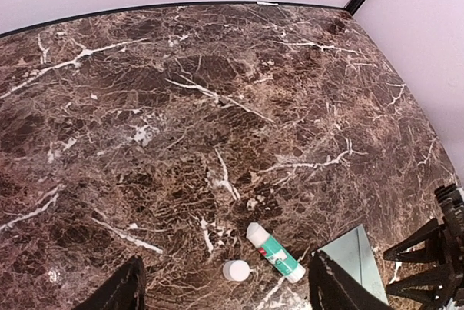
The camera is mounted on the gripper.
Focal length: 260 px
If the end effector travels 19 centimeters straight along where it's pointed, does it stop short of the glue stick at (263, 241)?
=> No.
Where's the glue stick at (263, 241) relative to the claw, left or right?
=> Right.
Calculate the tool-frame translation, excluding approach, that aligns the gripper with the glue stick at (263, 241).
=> Right 4.3 centimeters; down 14.0 centimeters.
